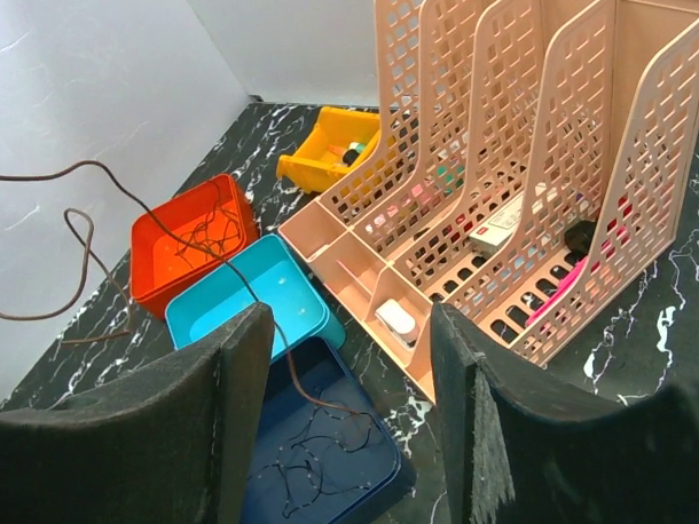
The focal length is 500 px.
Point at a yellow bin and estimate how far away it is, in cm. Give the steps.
Position in the image: (314, 168)
Edges: (299, 186), (361, 112)
Apparent size = √((361 − 299)² + (186 − 112)²) = 97 px
True size ≈ 14.6 cm
Depth = focal length × true size ÷ apparent size = 500 × 14.6 ÷ 97 = 75.3 cm
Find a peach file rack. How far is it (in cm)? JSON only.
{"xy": [584, 52], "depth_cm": 41.0}
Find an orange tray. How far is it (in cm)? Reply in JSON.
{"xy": [206, 214], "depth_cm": 83.7}
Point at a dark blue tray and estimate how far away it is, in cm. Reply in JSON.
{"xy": [331, 475], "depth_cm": 51.0}
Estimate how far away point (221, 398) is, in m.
0.10
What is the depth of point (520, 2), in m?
0.45
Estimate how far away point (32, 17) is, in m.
0.71
